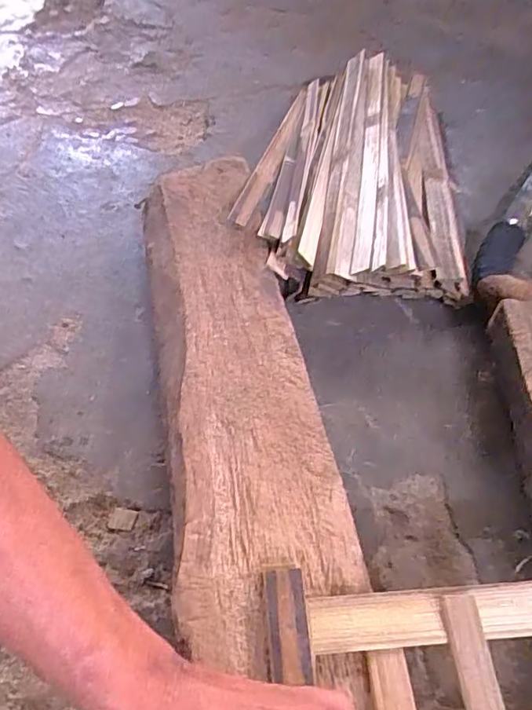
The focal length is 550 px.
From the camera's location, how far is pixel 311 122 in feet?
2.122

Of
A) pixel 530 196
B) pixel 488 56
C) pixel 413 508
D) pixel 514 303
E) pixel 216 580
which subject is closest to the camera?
pixel 216 580

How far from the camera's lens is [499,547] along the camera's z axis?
1.342 ft

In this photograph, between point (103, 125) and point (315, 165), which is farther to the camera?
point (103, 125)

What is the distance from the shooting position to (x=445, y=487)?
439mm

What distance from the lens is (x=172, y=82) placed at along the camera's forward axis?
2.781 ft

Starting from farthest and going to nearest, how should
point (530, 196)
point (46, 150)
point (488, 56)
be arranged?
1. point (488, 56)
2. point (46, 150)
3. point (530, 196)

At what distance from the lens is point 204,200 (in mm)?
556

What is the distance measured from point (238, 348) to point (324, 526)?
0.161 metres

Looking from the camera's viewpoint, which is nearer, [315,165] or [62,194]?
[315,165]

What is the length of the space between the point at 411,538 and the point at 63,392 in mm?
318

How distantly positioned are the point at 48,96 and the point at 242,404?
2.215 ft

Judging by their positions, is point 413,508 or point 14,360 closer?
point 413,508

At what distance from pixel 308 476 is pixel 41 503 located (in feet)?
0.603

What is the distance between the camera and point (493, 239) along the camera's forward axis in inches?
23.24

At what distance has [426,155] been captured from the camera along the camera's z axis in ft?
2.132

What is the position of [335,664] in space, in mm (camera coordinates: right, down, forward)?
(40, 178, 319)

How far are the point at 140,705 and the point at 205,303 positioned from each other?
310mm

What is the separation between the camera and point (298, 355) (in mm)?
446

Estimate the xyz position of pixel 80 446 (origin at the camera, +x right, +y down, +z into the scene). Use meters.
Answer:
(-0.155, 0.076, 0.464)

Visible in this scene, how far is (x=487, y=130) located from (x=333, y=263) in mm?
430

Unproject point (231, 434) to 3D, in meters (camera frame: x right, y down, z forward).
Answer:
(-0.026, 0.058, 0.406)

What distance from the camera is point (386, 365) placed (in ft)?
1.697
